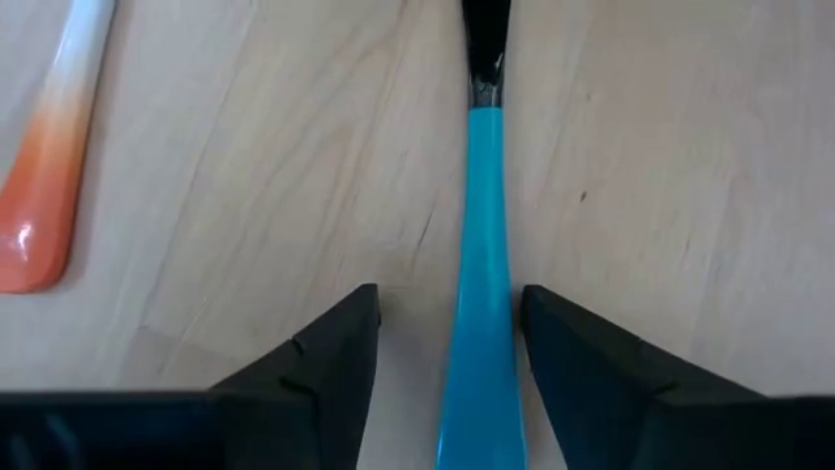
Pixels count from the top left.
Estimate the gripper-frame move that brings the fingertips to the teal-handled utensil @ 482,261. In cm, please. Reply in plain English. I'd say 0.5 cm to the right, 1.4 cm up and 0.4 cm back.
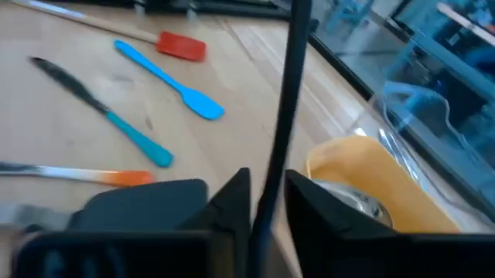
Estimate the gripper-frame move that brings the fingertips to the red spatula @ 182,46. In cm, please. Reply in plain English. I'd say 12.6 cm to the left, 5.2 cm up and 37.9 cm forward.
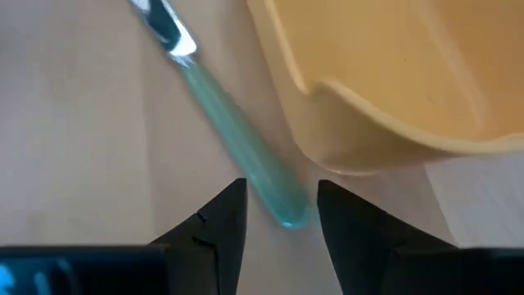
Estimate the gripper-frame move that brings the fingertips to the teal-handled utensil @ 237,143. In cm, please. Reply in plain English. I'd say 2.2 cm to the left, 1.0 cm up and 2.9 cm forward.
